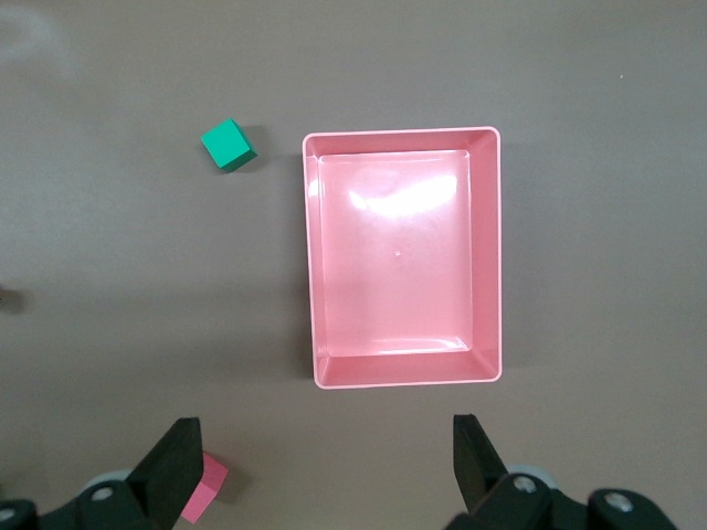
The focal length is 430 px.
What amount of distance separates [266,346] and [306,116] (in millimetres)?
342

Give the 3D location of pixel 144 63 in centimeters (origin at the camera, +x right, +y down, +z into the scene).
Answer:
(-29.9, -28.7, 59.7)

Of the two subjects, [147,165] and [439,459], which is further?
[439,459]

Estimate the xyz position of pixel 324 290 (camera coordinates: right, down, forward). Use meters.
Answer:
(-0.047, 0.036, 0.635)

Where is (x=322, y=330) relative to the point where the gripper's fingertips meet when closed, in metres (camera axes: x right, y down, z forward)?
(-0.038, 0.032, 0.450)

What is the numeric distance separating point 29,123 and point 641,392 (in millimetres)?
993

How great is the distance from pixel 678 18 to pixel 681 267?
0.352 metres

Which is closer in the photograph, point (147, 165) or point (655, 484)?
point (147, 165)

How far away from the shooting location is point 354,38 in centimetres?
59.5

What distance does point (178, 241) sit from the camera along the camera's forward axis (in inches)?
24.64

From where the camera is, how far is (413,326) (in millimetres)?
642

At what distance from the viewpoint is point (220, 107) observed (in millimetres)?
605

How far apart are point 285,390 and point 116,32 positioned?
568mm

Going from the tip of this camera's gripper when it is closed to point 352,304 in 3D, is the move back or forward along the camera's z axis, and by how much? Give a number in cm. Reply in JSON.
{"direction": "forward", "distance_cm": 47.3}

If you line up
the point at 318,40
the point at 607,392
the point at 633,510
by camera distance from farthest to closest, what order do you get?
the point at 607,392, the point at 318,40, the point at 633,510

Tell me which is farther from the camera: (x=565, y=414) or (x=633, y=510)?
(x=565, y=414)

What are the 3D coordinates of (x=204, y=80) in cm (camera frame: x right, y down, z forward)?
(-21.4, -26.4, 60.0)

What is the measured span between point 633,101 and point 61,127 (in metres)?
0.820

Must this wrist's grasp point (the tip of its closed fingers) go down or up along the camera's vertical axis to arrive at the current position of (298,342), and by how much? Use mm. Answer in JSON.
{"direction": "down", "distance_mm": 55}

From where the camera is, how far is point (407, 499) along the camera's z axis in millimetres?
672

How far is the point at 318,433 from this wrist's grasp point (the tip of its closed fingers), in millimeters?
536

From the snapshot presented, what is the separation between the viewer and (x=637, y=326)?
25.25 inches

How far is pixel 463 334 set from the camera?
25.32 inches

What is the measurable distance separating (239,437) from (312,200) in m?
0.385

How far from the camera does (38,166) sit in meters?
0.612

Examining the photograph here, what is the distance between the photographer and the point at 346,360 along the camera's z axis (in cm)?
63.0

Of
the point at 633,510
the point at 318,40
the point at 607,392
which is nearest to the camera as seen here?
the point at 633,510
